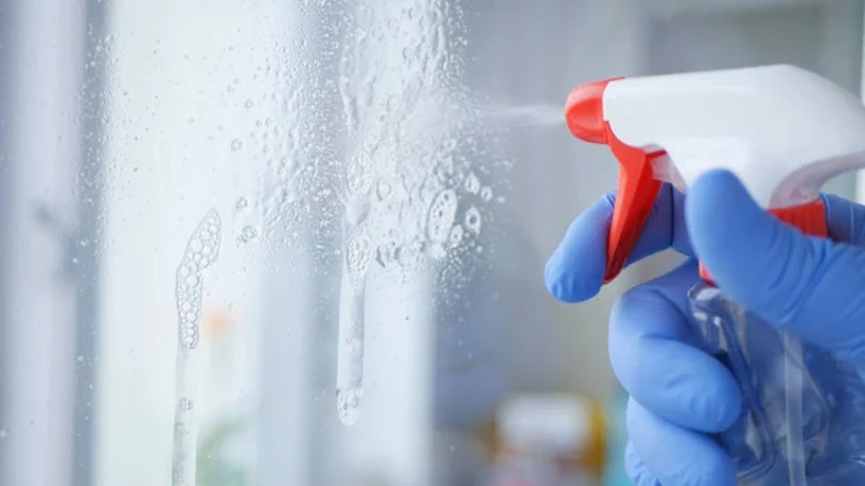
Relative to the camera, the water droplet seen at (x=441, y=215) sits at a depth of 32 cm.
